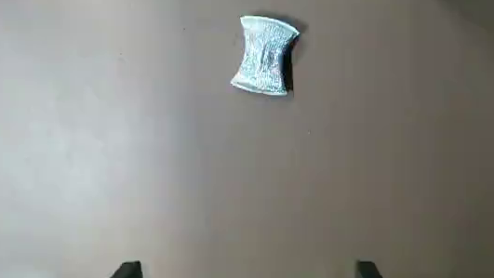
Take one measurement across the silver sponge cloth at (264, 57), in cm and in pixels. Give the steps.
Physical size ≈ 11.8 cm
Edges: (259, 92), (271, 18)
Size in pixels = √((271 − 259)² + (92 − 18)²) = 75 px
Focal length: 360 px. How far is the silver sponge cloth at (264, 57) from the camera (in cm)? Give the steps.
Distance from the camera = focal length × physical size ÷ size in pixels = 360 × 11.8 ÷ 75 = 56.6 cm
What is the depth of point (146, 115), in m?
0.627
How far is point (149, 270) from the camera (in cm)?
70.0
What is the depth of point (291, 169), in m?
0.639
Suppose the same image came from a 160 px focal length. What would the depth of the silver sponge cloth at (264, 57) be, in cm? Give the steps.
Distance from the camera = focal length × physical size ÷ size in pixels = 160 × 11.8 ÷ 75 = 25.2 cm
